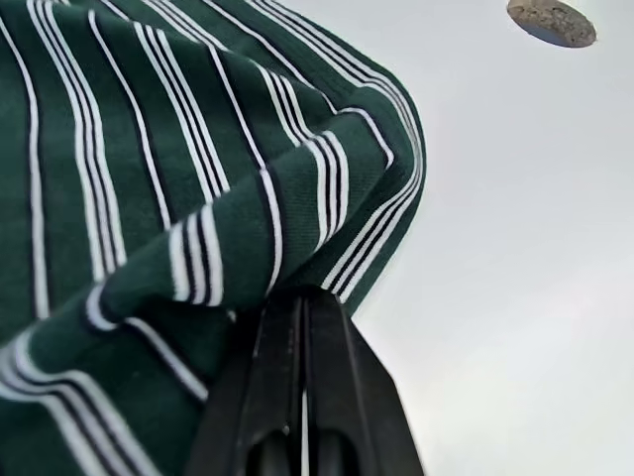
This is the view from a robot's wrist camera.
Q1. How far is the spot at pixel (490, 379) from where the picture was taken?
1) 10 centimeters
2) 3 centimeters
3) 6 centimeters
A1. 1

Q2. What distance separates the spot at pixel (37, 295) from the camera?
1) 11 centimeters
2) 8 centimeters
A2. 1

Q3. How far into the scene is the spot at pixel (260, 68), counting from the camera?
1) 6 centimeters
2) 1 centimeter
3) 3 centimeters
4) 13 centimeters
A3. 4

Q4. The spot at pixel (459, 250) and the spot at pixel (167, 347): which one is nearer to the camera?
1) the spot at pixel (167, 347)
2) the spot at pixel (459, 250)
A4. 1

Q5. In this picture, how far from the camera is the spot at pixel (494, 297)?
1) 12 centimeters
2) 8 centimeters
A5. 1

